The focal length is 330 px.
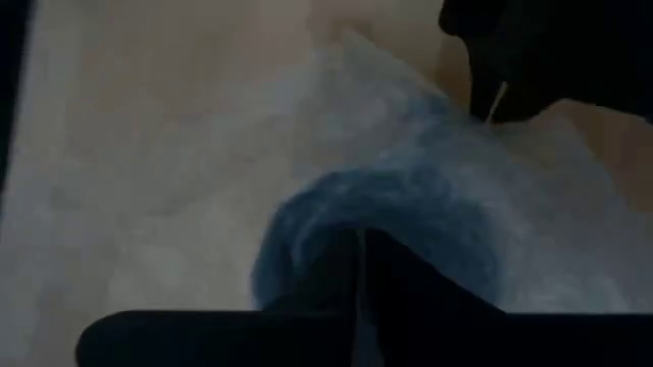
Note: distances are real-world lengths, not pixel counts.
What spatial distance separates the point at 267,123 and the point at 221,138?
29 mm

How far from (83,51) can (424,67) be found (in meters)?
0.203

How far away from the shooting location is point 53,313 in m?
0.200

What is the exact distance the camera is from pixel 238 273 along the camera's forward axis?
0.204m

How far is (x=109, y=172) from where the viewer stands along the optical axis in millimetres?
197

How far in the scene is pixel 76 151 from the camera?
0.195 metres

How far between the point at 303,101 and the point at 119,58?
111 millimetres

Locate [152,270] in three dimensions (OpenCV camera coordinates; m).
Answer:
(-0.107, 0.053, 0.201)

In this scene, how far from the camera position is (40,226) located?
19.7 centimetres

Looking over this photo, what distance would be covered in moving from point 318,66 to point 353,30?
0.098ft

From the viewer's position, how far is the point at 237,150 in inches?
7.84

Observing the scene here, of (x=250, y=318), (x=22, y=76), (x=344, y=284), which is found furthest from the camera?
(x=22, y=76)

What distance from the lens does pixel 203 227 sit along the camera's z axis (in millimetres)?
201

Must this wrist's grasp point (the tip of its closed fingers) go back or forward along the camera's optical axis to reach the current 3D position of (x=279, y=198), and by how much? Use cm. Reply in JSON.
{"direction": "forward", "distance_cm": 9.1}

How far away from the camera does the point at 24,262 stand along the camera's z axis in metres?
0.198

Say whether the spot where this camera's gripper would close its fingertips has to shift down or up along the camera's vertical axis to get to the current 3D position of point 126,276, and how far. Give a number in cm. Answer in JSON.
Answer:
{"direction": "down", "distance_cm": 3.8}

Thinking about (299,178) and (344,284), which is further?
(299,178)

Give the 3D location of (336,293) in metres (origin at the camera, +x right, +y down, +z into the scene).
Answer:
(0.002, 0.020, 0.062)

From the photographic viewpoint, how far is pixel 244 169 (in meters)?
0.200

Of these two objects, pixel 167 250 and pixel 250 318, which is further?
pixel 167 250

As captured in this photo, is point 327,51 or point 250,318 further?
point 327,51

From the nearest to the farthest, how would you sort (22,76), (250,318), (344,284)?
(250,318)
(344,284)
(22,76)

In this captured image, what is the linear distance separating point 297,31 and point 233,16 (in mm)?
39

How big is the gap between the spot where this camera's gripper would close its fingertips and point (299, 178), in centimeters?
10.0

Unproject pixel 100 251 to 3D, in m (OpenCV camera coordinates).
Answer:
(-0.138, 0.040, 0.199)

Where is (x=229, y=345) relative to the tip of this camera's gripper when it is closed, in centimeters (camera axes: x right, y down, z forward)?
(-2.1, -0.2, -7.5)

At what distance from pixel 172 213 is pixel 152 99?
0.227ft
